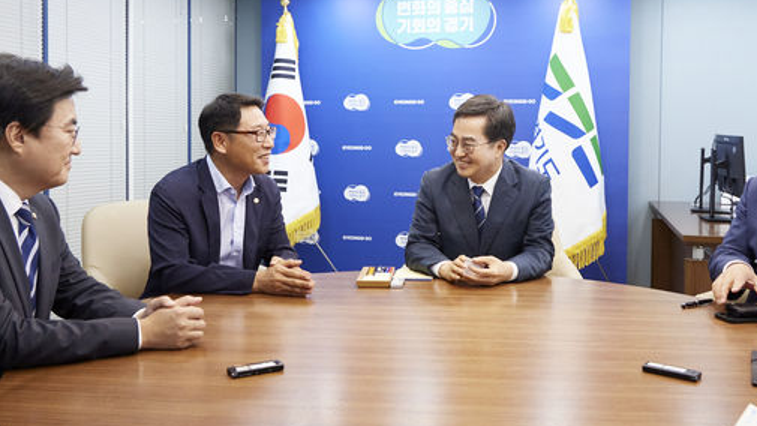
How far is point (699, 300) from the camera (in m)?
2.058
